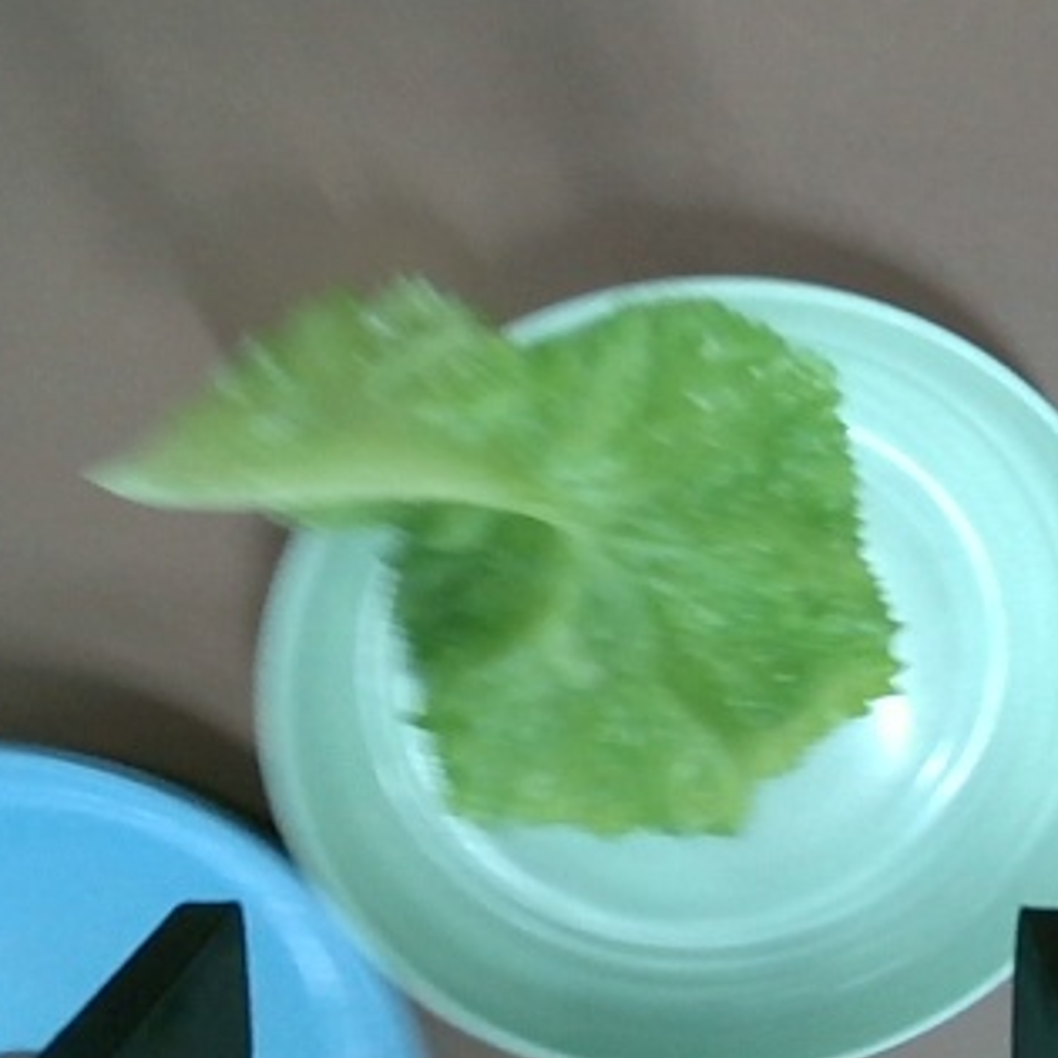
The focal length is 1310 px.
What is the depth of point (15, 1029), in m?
0.323
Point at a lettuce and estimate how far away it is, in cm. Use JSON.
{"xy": [639, 599], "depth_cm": 28.3}
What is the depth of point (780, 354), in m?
0.276
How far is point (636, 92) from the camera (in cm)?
27.4
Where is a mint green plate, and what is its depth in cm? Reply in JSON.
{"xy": [787, 945], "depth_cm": 32.4}
